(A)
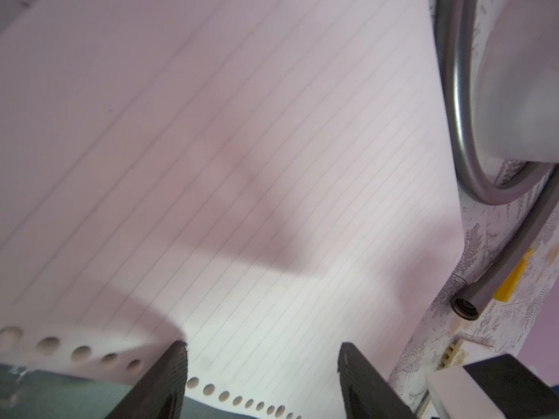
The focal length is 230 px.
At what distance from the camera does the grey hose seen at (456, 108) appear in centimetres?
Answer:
12.8 cm
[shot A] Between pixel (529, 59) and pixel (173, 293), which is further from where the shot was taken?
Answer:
pixel (529, 59)
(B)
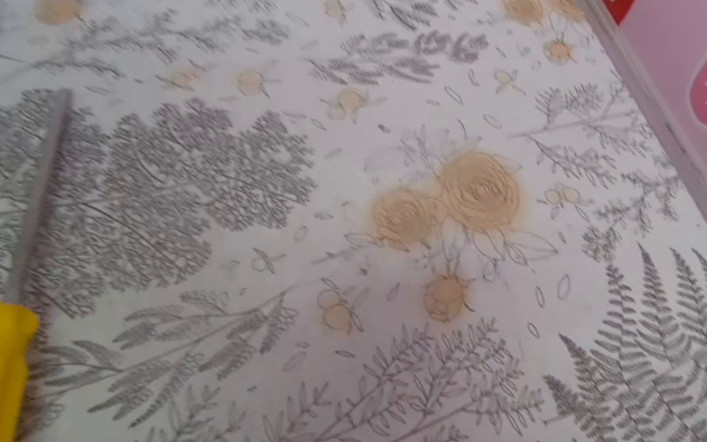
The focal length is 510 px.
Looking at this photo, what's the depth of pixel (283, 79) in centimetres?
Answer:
27.8 cm
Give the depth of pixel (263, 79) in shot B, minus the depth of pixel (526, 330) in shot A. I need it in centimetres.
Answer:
-19.0 cm
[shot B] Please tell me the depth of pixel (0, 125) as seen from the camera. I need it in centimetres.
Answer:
24.1 cm
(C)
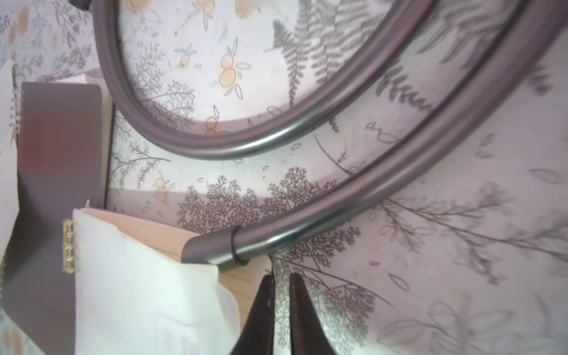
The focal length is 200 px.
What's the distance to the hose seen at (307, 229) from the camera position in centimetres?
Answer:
8.7 cm
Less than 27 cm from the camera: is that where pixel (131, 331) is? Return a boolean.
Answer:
true
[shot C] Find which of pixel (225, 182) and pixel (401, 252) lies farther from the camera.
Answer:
pixel (225, 182)
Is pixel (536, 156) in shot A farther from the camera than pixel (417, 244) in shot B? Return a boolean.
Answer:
false
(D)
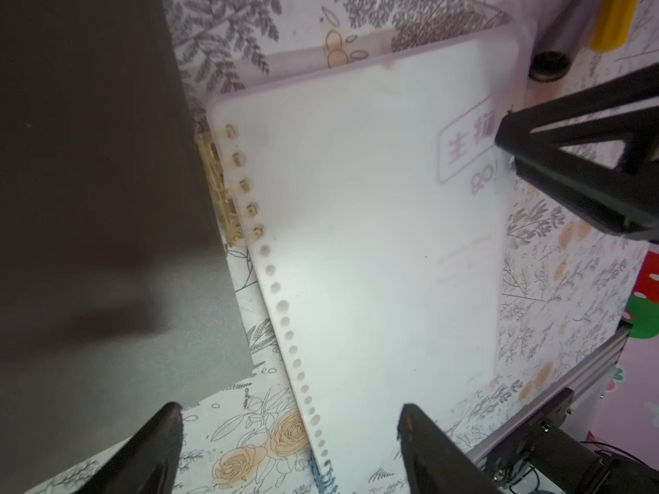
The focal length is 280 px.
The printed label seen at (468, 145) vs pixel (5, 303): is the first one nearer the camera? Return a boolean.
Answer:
false
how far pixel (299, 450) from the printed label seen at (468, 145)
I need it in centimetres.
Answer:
21.8 cm
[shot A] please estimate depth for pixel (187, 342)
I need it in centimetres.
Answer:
9.5 cm
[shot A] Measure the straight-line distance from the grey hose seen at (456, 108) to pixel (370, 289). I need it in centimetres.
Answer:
10.4 cm
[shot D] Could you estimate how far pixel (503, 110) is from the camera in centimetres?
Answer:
19.6 cm
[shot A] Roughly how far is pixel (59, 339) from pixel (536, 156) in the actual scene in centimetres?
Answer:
24.5 cm
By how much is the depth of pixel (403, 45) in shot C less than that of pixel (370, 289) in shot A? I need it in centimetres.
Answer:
6.9 cm
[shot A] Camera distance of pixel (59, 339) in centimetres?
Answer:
7.1 cm
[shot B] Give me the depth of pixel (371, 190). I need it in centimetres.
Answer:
25.0 cm
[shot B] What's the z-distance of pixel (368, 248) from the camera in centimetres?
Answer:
23.4 cm
